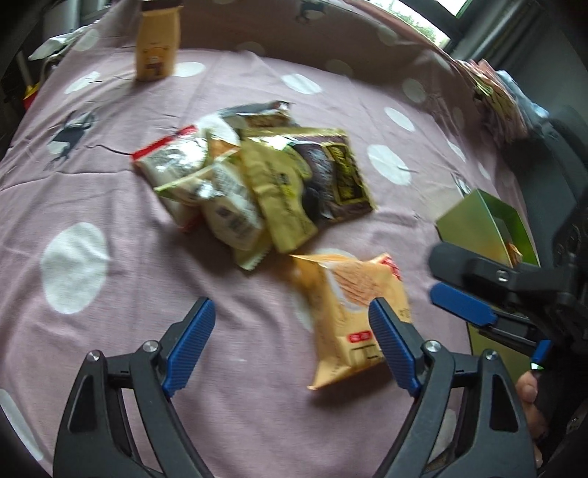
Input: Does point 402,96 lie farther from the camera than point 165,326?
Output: yes
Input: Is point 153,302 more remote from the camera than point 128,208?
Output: no
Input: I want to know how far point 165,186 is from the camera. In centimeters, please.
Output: Judging by eye, point 165,186 is 12.3 cm from the camera.
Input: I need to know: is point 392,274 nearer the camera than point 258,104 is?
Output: yes
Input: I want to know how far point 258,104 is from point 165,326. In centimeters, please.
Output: The distance from point 258,104 to point 165,326 is 19.4 cm.
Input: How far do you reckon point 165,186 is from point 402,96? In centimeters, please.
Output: In the real scene, point 165,186 and point 402,96 are separated by 55.9 cm, point to point.
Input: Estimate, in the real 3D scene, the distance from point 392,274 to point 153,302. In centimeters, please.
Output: In the real scene, point 392,274 and point 153,302 are separated by 16.1 cm, point to point.
